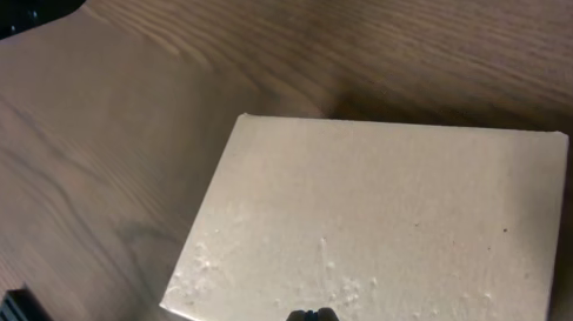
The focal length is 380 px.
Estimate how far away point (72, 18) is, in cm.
56.4
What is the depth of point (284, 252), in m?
0.217
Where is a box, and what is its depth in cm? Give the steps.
Location: (381, 221)
Endpoints: (191, 233), (551, 278)
Size in the image = √((551 − 191)² + (278 − 233)²) = 363 px
Real size ≈ 20.3 cm
Distance = focal length × real size ÷ size in the image = 380 × 20.3 ÷ 363 = 21.3 cm
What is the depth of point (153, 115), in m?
0.455
